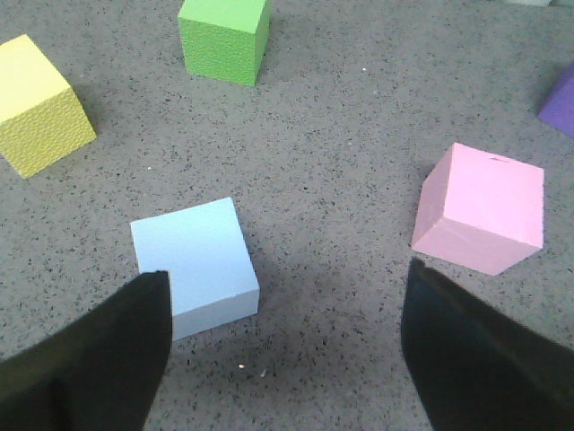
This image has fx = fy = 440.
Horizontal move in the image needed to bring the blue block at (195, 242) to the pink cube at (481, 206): right.
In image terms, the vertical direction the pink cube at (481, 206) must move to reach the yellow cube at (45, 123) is up.
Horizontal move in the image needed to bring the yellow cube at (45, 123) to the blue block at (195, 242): right.
